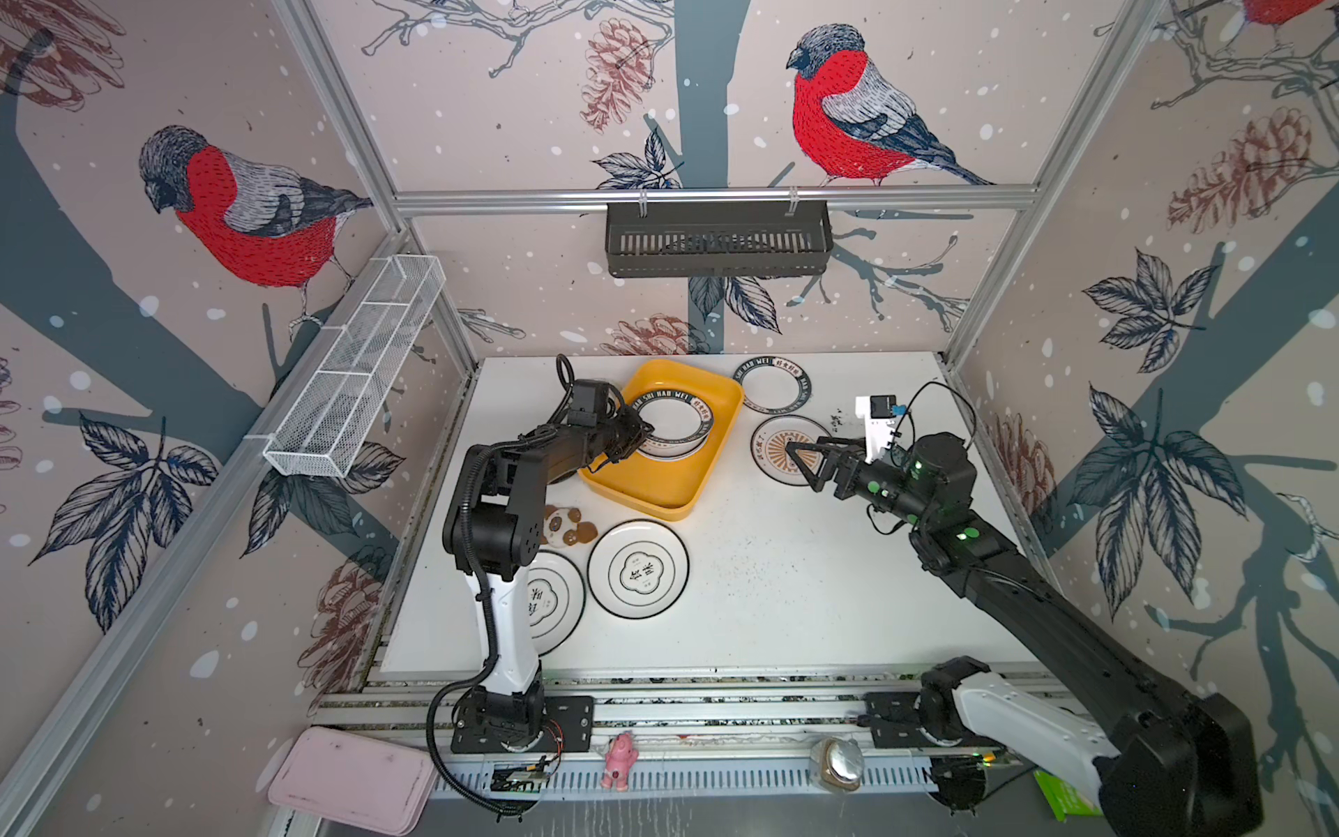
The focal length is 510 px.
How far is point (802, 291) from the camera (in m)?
1.14
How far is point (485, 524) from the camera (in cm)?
54.5
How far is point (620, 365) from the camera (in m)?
1.20
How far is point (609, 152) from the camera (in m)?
0.91
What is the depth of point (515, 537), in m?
0.54
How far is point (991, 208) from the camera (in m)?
0.97
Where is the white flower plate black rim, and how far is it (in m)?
(638, 568), 0.893 m
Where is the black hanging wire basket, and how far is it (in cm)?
(791, 237), 95.4 cm
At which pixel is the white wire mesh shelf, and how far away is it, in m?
(409, 284), 0.939 m
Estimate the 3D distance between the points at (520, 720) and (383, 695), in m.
0.32
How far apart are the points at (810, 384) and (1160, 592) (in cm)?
66.6
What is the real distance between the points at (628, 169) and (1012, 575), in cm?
85.6
